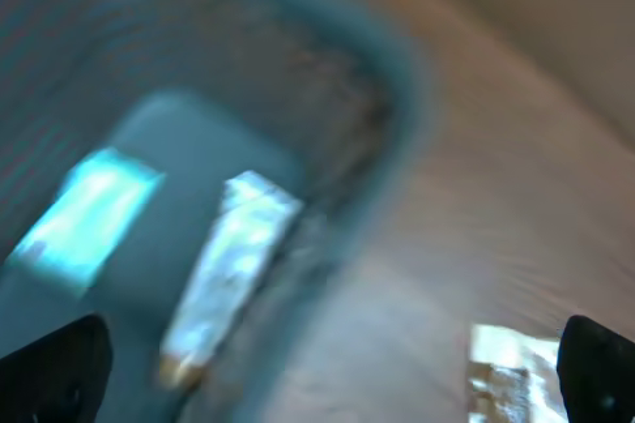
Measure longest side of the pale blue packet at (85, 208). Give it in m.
I'd say 0.153 m.
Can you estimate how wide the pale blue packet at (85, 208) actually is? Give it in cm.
Just about 8.0 cm.
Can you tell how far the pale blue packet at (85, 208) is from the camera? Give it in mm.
That's 446 mm.
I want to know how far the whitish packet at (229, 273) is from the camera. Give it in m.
Depth: 0.453 m.
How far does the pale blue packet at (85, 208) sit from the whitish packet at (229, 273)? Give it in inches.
It's about 6.6 in.
